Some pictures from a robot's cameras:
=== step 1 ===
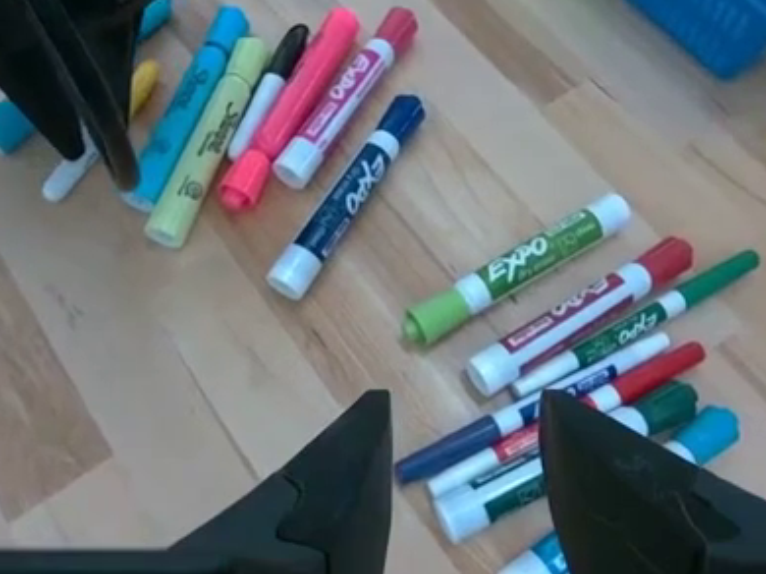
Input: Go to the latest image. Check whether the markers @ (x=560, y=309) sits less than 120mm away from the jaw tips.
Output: No.
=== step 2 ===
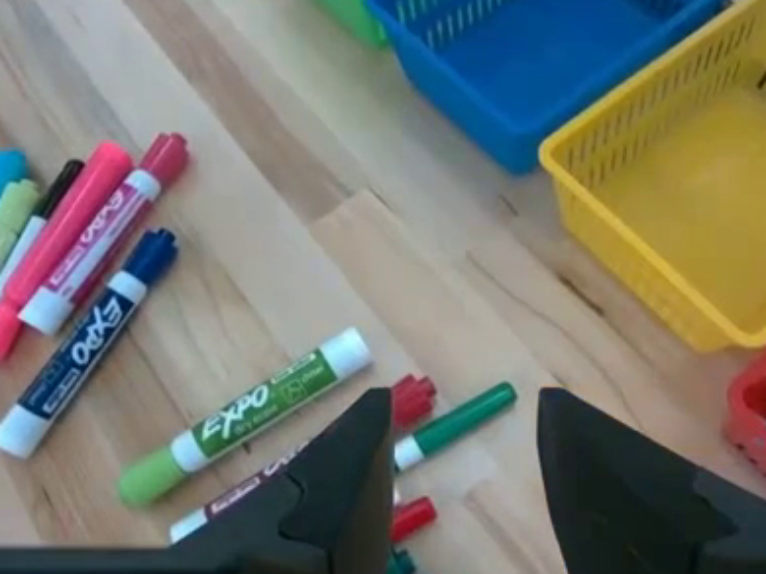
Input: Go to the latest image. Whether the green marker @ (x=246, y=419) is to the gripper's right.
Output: No.
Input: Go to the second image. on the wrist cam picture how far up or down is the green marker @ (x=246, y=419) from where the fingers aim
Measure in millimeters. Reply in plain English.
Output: The gripper-frame vertical offset from the gripper line to the green marker @ (x=246, y=419) comes out to 86mm down.
